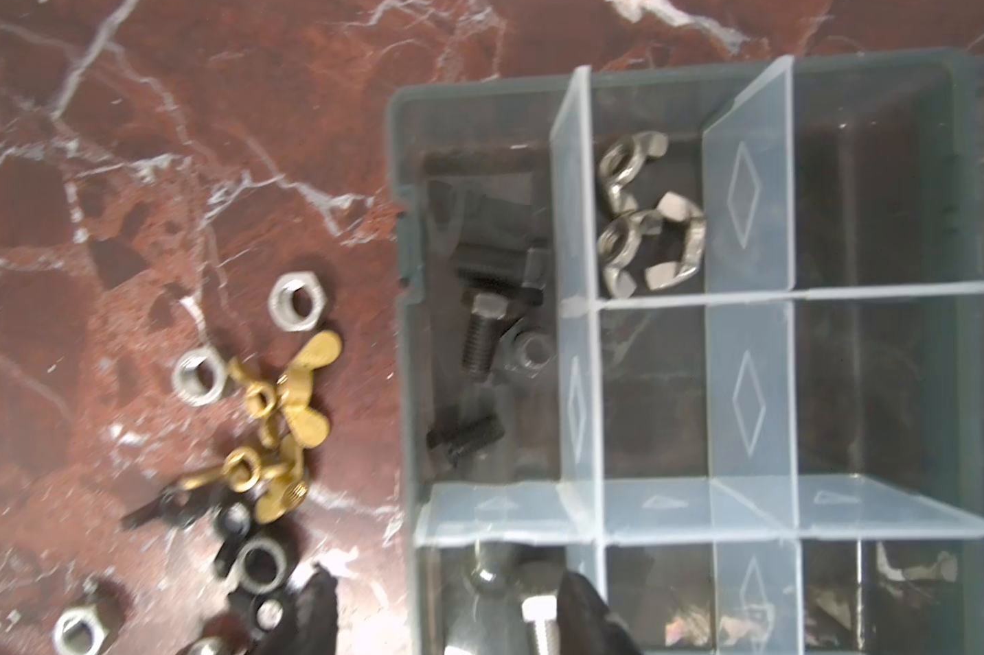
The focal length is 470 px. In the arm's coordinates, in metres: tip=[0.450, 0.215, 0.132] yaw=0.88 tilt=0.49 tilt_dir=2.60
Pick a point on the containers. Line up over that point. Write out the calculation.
Containers: at (414, 376)
Where the gripper would land: (458, 459)
Offset right in the image ~ -0.015 m
Offset up in the image ~ 0.036 m
Image right, in the arm's axes = (cos(yaw), sin(yaw)) = (cos(0.88), sin(0.88)) = (0.637, 0.771)
Image up, in the arm's axes = (-sin(yaw), cos(yaw)) = (-0.771, 0.637)
Move = offset right * image right + offset up * image up = -0.015 * (0.637, 0.771) + 0.036 * (-0.771, 0.637) = (-0.037, 0.011) m
New position = tip + move = (0.450, 0.215) + (-0.037, 0.011) = (0.413, 0.226) m
Length of the move = sqrt((-0.037)**2 + 0.011**2) = 0.039 m
Already lined up (within 0.02 m)? 0.039 >= 0.02, so no
